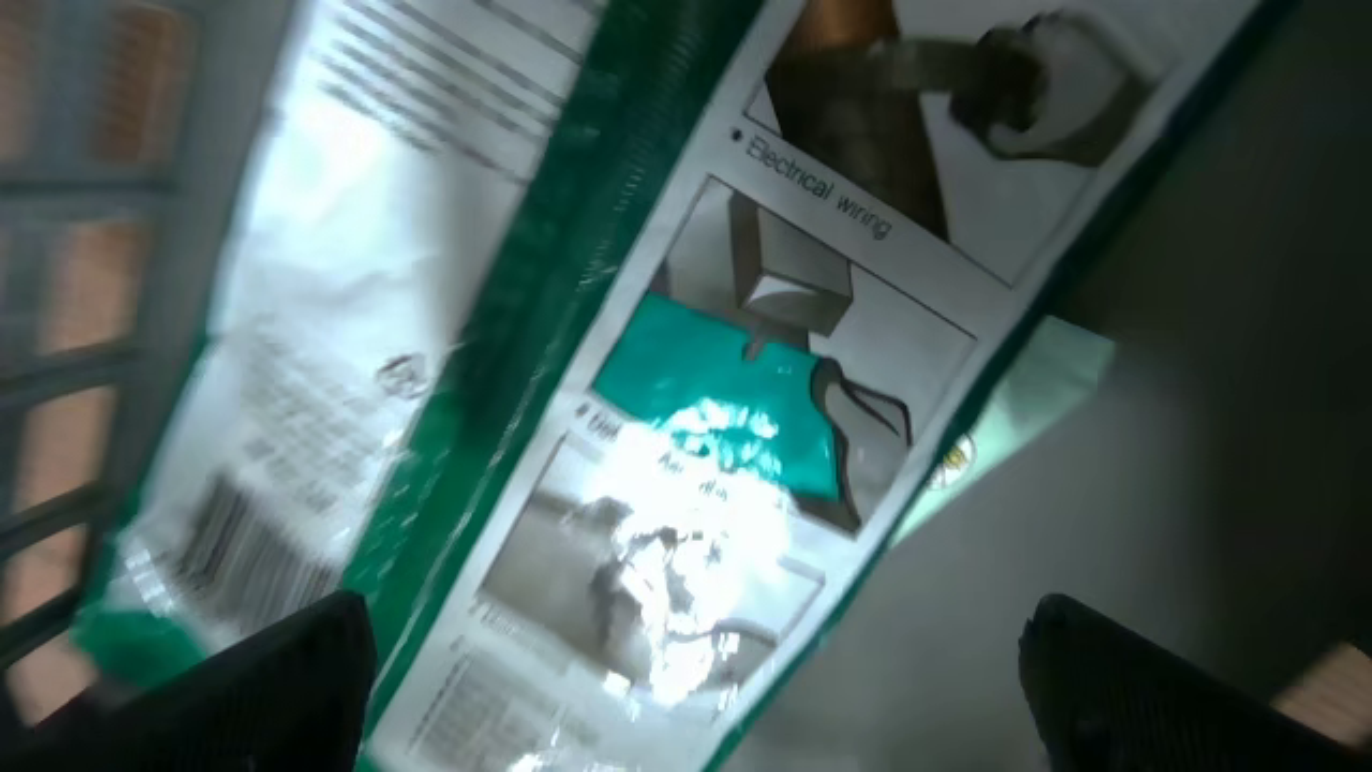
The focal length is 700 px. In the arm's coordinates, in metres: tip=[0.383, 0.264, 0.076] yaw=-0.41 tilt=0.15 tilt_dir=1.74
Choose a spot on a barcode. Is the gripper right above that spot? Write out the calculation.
Barcode: pixel (249, 580)
Spot straight below the gripper: (698, 537)
Error right in the image ≈ -0.093 m
Error up in the image ≈ -0.021 m
Image right, in the arm's axes = (cos(yaw), sin(yaw)) = (cos(-0.41), sin(-0.41)) = (0.917, -0.399)
Image up, in the arm's axes = (-sin(yaw), cos(yaw)) = (0.399, 0.917)
Move = error right · image right + error up · image up = -0.093 · (0.917, -0.399) + (-0.021) · (0.399, 0.917) = (-0.094, 0.018) m
New position = tip + move = (0.383, 0.264) + (-0.094, 0.018) = (0.289, 0.282) m
Distance to move = √((-0.094)² + 0.018²) = 0.096 m
Lined up (within 0.02 m)? 0.096 ≥ 0.02, so no
